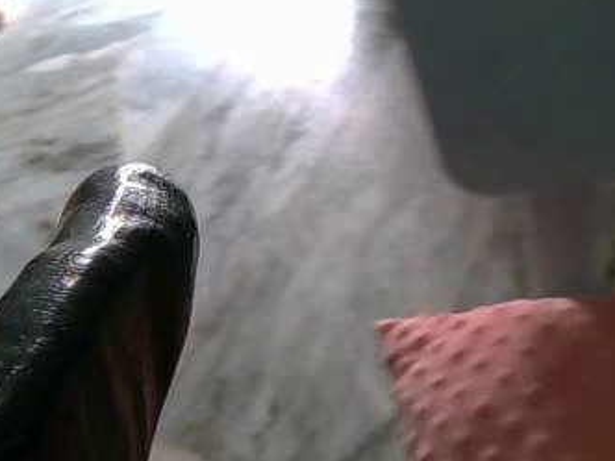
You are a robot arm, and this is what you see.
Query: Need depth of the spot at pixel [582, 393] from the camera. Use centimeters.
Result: 42.2cm
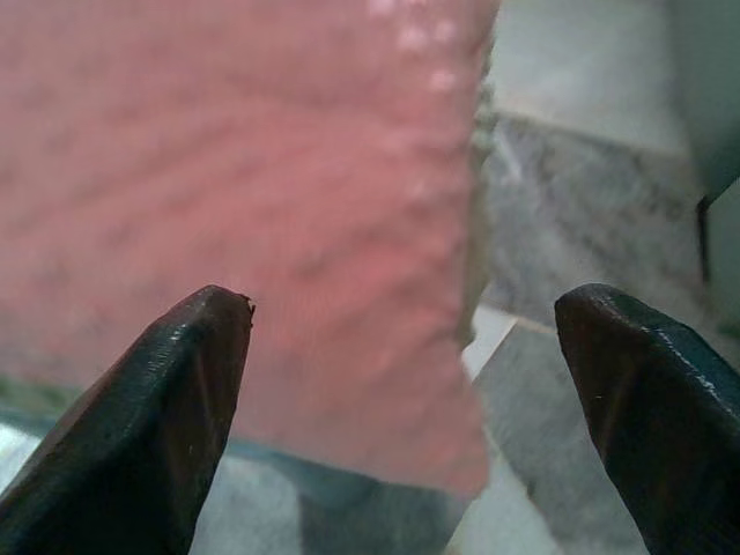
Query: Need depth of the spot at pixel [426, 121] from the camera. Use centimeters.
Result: 16.9cm
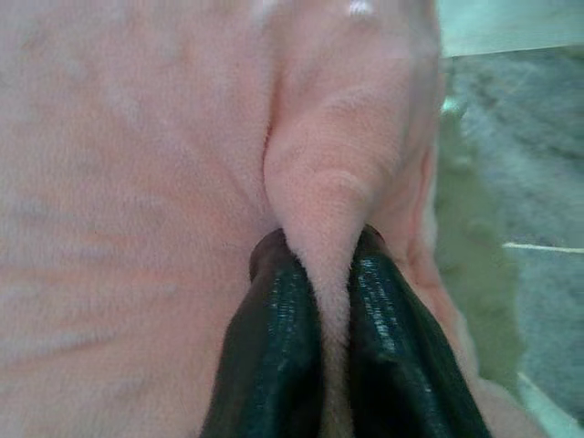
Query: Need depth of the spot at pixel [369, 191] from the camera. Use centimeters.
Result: 7.9cm
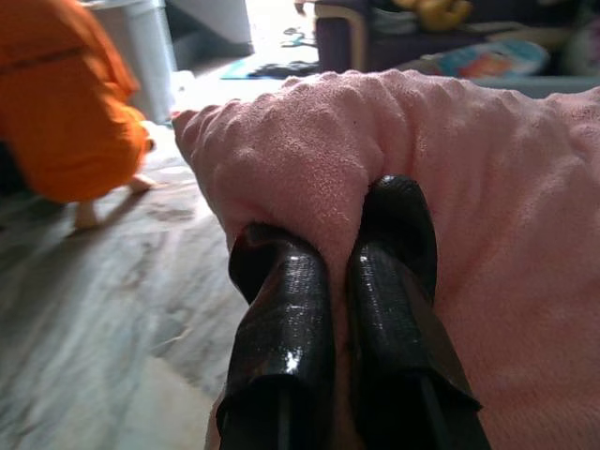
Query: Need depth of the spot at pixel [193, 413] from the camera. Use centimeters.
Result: 80.4cm
